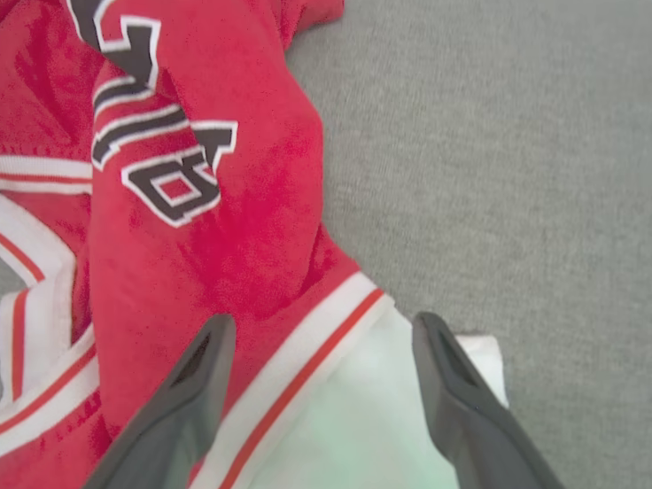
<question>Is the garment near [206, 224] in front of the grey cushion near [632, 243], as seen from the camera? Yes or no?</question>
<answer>Yes</answer>
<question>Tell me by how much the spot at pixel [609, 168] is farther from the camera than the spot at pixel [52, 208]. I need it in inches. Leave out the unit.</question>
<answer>1.3</answer>
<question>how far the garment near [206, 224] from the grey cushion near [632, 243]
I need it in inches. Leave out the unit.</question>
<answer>7.3</answer>
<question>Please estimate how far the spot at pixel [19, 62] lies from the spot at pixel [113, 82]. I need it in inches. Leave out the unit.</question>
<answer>2.0</answer>
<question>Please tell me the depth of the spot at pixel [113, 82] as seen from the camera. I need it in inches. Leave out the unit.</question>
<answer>7.0</answer>
